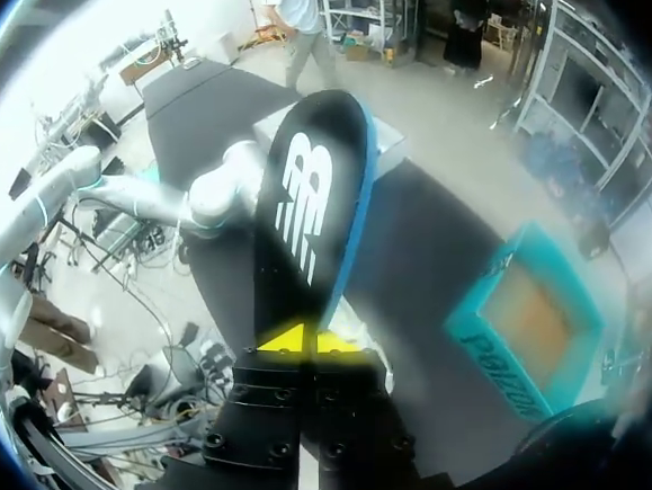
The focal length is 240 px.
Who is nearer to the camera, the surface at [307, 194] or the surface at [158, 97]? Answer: The surface at [307, 194] is in front.
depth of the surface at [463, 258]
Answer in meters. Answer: 0.52 metres from the camera.
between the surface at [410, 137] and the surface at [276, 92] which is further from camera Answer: The more distant is the surface at [410, 137].
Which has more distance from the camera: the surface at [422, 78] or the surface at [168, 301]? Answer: The farther one is the surface at [422, 78].
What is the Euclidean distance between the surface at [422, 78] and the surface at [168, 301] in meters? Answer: That's roughly 3.56 metres.
